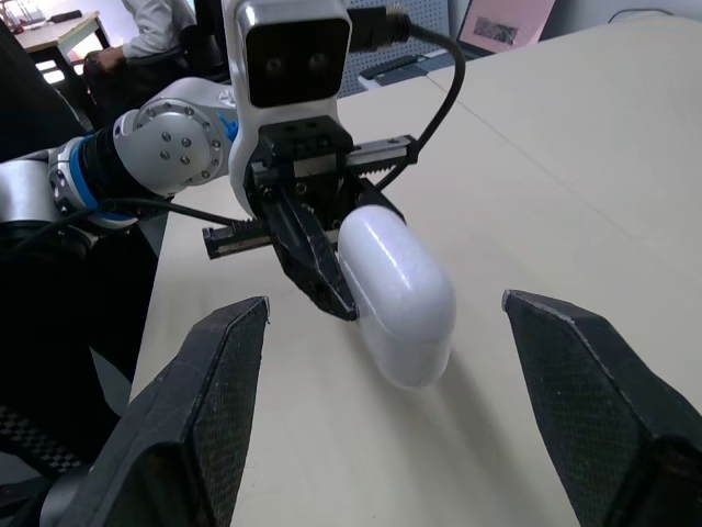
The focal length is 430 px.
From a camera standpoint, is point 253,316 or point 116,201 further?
point 116,201

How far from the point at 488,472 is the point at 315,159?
0.600 feet

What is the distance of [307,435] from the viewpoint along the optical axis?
0.26 meters

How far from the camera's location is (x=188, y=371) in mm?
67

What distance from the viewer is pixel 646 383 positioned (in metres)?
0.06

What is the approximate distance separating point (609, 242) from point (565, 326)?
1.009 feet

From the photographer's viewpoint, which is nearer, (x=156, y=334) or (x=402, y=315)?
(x=402, y=315)

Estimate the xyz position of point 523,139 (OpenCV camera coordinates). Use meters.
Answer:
(0.191, -0.140, 0.477)

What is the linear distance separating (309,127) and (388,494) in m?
0.19

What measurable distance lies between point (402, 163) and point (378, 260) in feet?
0.39

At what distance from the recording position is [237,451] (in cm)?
7.6

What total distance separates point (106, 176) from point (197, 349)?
264 mm

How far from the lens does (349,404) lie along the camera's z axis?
0.883ft

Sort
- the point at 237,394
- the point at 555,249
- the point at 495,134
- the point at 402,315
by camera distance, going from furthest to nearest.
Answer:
the point at 495,134, the point at 555,249, the point at 402,315, the point at 237,394

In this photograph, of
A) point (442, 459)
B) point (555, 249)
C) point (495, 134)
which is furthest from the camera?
point (495, 134)

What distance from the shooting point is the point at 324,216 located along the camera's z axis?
214mm

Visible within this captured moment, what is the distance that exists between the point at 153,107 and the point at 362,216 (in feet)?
0.66

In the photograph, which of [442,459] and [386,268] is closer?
[386,268]

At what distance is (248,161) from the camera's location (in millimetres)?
215

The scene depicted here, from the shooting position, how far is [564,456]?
2.98 inches

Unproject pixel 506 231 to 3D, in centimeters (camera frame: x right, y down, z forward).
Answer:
(13.1, -2.9, 36.6)

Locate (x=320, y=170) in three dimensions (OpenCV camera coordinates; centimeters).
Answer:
(-1.5, -4.4, 20.2)

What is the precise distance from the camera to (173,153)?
10.70 inches
